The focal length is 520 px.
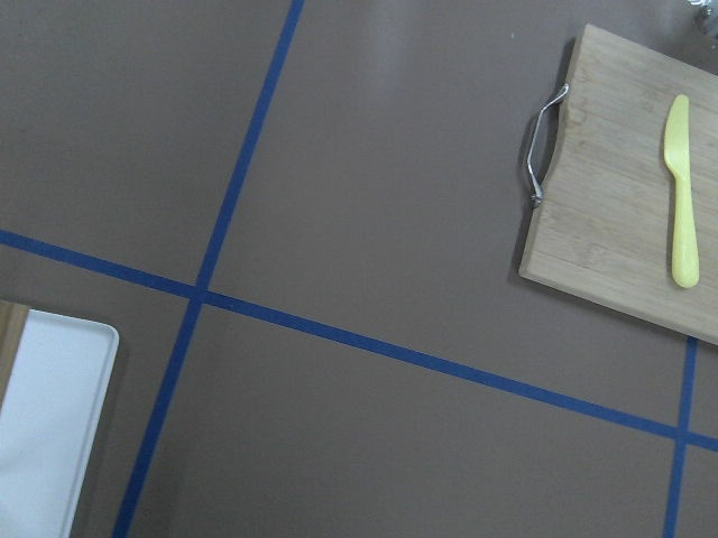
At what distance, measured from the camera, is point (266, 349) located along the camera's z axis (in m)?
0.392

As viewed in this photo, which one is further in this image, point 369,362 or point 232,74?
point 232,74

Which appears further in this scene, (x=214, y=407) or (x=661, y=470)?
(x=661, y=470)

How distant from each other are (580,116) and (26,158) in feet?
1.467

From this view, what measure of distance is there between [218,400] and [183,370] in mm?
34

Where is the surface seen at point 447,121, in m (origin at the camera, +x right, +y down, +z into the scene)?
(0.074, -0.128, 0.444)

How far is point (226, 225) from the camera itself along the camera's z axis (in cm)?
40.4

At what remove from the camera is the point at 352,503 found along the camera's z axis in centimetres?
38.1

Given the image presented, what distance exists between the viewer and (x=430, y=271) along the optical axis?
1.375ft

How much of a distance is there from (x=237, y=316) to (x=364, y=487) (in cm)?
15.7

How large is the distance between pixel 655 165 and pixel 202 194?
0.380 metres

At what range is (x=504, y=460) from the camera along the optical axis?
1.315 ft

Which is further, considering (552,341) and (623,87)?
(623,87)

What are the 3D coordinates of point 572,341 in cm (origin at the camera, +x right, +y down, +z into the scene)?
(17.3, 5.6, 42.4)

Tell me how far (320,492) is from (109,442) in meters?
0.154

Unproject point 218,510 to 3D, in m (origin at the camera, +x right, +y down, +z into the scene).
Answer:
(-0.100, 0.169, 0.369)

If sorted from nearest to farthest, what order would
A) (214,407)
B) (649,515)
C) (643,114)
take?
(214,407) < (649,515) < (643,114)

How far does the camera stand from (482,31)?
0.464m

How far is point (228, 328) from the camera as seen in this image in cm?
39.1

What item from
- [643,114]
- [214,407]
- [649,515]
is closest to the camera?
[214,407]

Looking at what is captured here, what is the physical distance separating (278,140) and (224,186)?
5.8cm

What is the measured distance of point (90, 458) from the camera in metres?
0.364

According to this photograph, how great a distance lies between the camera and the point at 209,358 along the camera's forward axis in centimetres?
38.6
